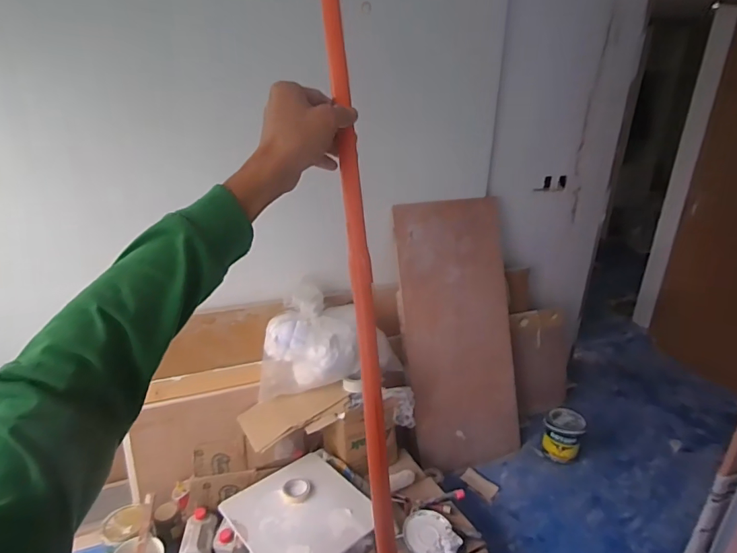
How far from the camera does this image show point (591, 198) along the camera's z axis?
8.330 ft

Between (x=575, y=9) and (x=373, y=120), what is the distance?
1084 millimetres

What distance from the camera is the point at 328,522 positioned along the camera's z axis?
148.5 cm

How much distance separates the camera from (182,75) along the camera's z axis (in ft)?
5.47

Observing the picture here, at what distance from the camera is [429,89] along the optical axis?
198.7 cm

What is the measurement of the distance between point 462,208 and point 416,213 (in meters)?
0.23

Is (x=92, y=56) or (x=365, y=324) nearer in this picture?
(x=365, y=324)

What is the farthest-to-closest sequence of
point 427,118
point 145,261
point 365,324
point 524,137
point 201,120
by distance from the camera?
point 524,137, point 427,118, point 201,120, point 365,324, point 145,261

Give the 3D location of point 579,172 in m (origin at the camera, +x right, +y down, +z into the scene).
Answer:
(1.120, -0.552, 2.499)

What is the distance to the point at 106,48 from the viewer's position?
1.52 m

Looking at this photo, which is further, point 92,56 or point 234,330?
point 234,330

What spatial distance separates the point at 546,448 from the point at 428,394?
25.59 inches

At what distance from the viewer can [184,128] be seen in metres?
1.75

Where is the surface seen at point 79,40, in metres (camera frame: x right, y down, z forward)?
(-0.945, -0.767, 1.480)

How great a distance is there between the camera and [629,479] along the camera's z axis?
2.09 meters

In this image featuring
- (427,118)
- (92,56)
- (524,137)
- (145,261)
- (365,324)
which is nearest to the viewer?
(145,261)

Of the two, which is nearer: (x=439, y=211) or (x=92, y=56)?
(x=92, y=56)

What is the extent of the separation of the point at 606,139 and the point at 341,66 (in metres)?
2.35

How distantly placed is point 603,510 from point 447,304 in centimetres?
105.4

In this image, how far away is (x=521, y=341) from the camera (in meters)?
2.45

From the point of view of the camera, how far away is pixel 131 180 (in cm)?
174.6

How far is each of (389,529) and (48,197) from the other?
69.23 inches

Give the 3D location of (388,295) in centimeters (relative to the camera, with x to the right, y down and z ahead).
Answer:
(8.8, 8.8, 212.7)
